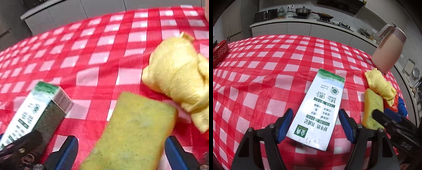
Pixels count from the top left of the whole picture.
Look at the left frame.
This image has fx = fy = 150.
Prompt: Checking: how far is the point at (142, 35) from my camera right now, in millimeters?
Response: Estimated at 270 mm.

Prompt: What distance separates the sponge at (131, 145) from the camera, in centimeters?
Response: 12.4 cm or so.

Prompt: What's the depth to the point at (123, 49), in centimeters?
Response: 25.7 cm.

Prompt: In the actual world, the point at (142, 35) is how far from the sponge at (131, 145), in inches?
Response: Looks like 8.4 in.

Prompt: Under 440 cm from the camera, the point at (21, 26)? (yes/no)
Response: yes

